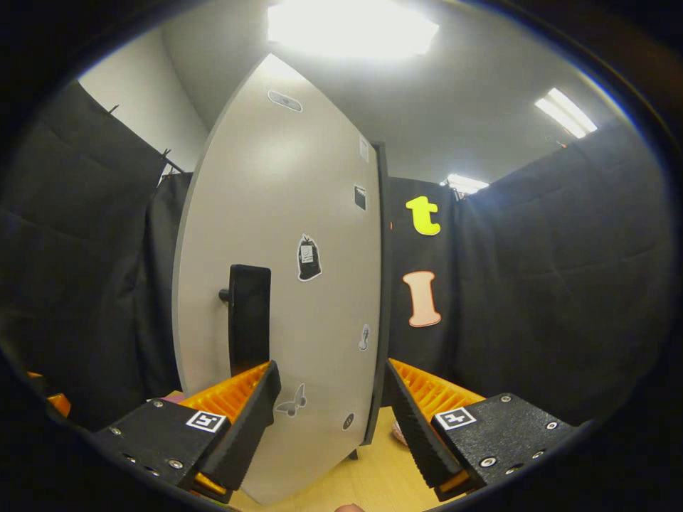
**Quick sanity check: the spot at pixel [464, 240] more than 180 centimetres out from the camera? Reply YES or NO.**
NO.

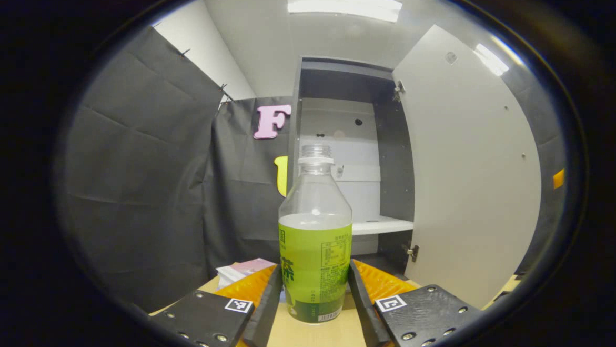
**Quick sanity check: the spot at pixel [330, 219] more than 23 centimetres out from the camera? Reply YES or NO.**
NO.

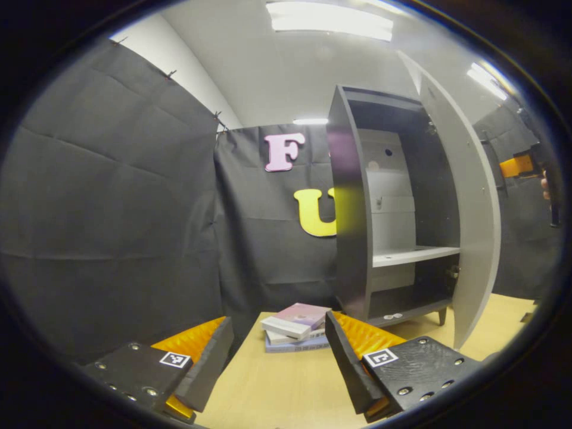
**Quick sanity check: the spot at pixel [327, 214] more than 200 centimetres out from the camera? Reply YES or NO.**
NO.

